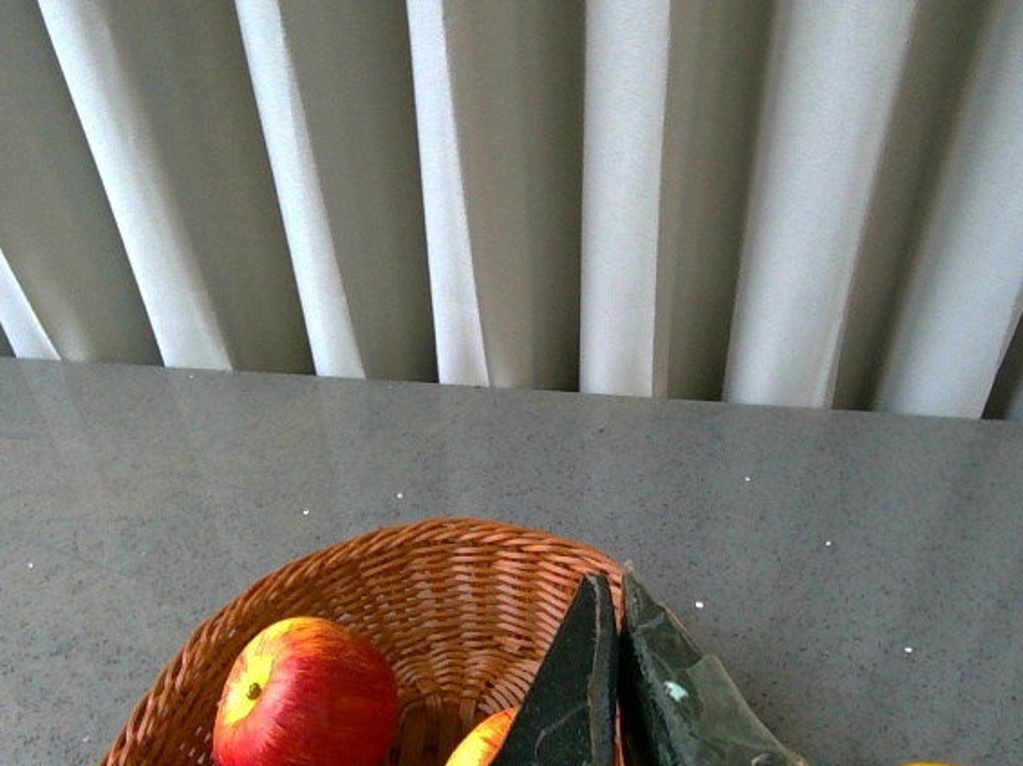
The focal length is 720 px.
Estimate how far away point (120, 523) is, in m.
0.509
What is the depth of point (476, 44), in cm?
48.6
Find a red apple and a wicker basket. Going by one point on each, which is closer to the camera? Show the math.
Red apple: pixel (309, 705), depth ≈ 27.1 cm
Wicker basket: pixel (461, 597), depth ≈ 38.6 cm
Compare the depths: 27.1 < 38.6
Closer to the camera: red apple
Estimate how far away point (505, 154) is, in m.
0.537
